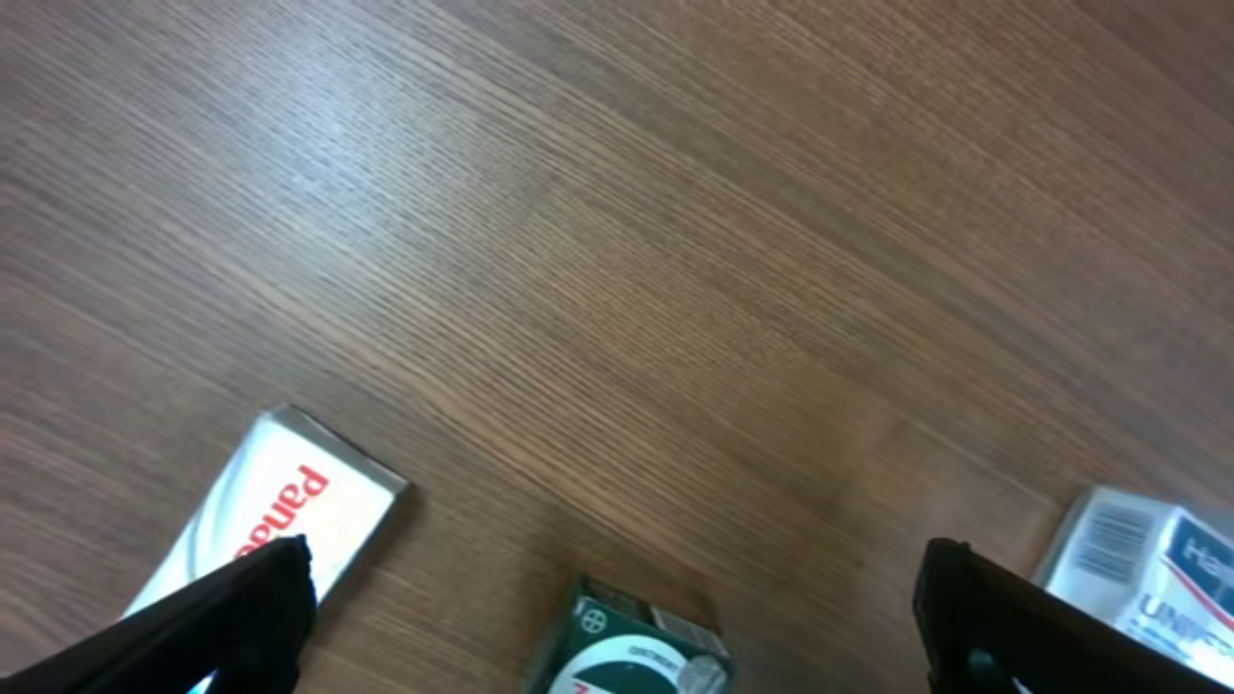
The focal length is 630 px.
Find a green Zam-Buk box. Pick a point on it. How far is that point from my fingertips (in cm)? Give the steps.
Where the fingertips would meet: at (612, 570), depth ≈ 9.5 cm
Green Zam-Buk box: at (623, 648), depth ≈ 21.2 cm
Ahead = object depth - fingertip depth = 21.2 - 9.5 = 11.7 cm
Right of the fingertips ≈ 0.3 cm
Down from the fingertips ≈ 6.8 cm
Straight-line distance = √(ahead² + right² + down²) = √(11.7² + 0.3² + 6.8²) = 13.5 cm
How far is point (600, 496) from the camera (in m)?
0.237
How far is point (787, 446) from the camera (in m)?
0.246
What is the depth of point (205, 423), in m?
0.218
